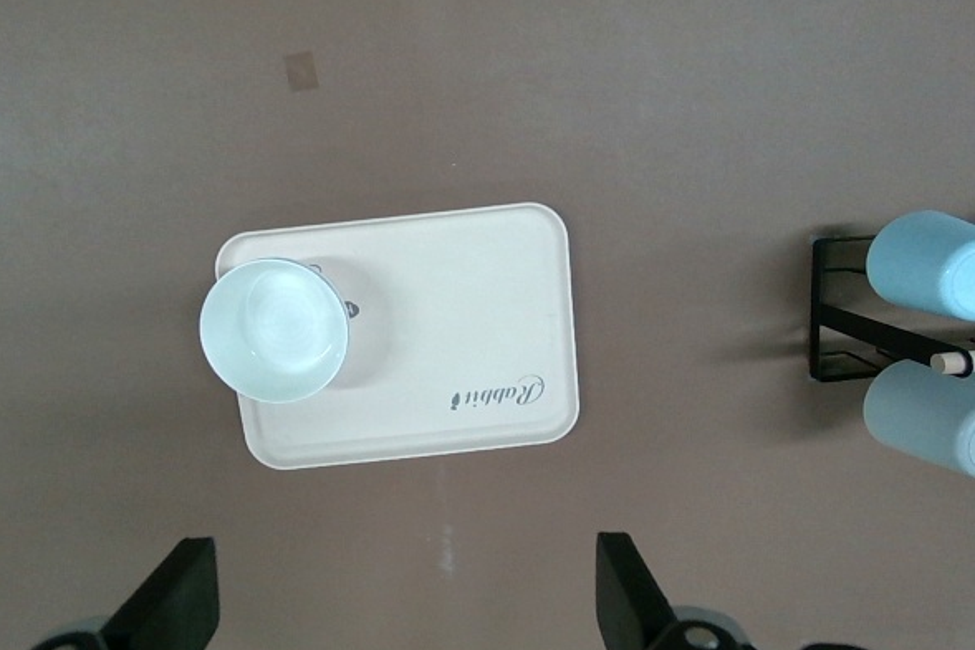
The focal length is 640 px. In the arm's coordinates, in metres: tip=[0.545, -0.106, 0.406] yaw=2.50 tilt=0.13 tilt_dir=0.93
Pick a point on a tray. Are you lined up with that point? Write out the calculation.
Tray: pixel (462, 331)
Going straight down, the gripper lands at: (438, 274)
Gap right in the image ~ 0.020 m
Gap up in the image ~ -0.052 m
Image right, in the arm's axes = (cos(yaw), sin(yaw)) = (cos(2.50), sin(2.50)) = (-0.801, 0.598)
Image up, in the arm's axes = (-sin(yaw), cos(yaw)) = (-0.598, -0.801)
Move = gap right * image right + gap up * image up = 0.020 * (-0.801, 0.598) + (-0.052) * (-0.598, -0.801) = (0.015, 0.054) m
New position = tip + move = (0.545, -0.106) + (0.015, 0.054) = (0.560, -0.052) m
Length of the move = sqrt(0.015**2 + 0.054**2) = 0.056 m
Lined up (within 0.02 m)? 0.056 >= 0.02, so no
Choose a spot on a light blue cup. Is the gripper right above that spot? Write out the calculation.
Light blue cup: pixel (926, 258)
Going straight down, the gripper lands at: (438, 274)
Gap right in the image ~ 0.335 m
Gap up in the image ~ 0.027 m
Image right, in the arm's axes = (cos(yaw), sin(yaw)) = (cos(2.50), sin(2.50)) = (-0.801, 0.598)
Image up, in the arm's axes = (-sin(yaw), cos(yaw)) = (-0.598, -0.801)
Move = gap right * image right + gap up * image up = 0.335 * (-0.801, 0.598) + 0.027 * (-0.598, -0.801) = (-0.284, 0.179) m
New position = tip + move = (0.545, -0.106) + (-0.284, 0.179) = (0.261, 0.073) m
Length of the move = sqrt((-0.284)**2 + 0.179**2) = 0.336 m
Lined up (within 0.02 m)? 0.336 >= 0.02, so no
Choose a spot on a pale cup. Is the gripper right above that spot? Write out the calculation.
Pale cup: pixel (275, 331)
Going straight down, the gripper lands at: (438, 274)
Gap right in the image ~ -0.141 m
Gap up in the image ~ -0.043 m
Image right, in the arm's axes = (cos(yaw), sin(yaw)) = (cos(2.50), sin(2.50)) = (-0.801, 0.598)
Image up, in the arm's axes = (-sin(yaw), cos(yaw)) = (-0.598, -0.801)
Move = gap right * image right + gap up * image up = -0.141 * (-0.801, 0.598) + (-0.043) * (-0.598, -0.801) = (0.139, -0.050) m
New position = tip + move = (0.545, -0.106) + (0.139, -0.050) = (0.684, -0.156) m
Length of the move = sqrt(0.139**2 + (-0.050)**2) = 0.148 m
Lined up (within 0.02 m)? 0.148 >= 0.02, so no
